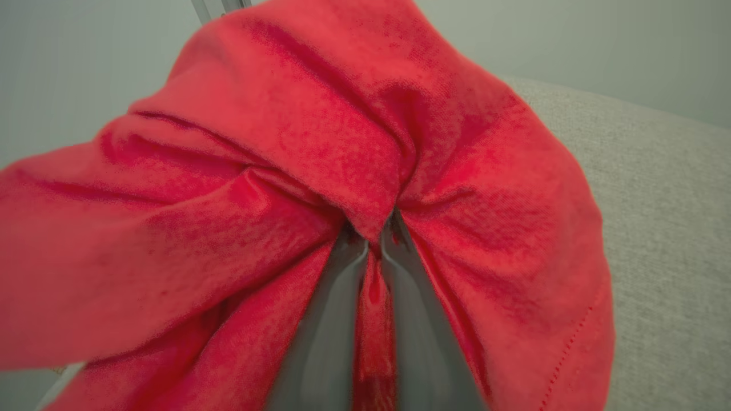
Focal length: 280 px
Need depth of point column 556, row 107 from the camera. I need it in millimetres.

Point column 556, row 107 sits about 204 mm away.

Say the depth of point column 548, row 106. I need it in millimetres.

Around 205 mm.

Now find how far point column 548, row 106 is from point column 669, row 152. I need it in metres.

roughly 0.078 m

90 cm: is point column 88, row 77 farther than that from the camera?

no

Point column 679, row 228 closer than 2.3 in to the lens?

no

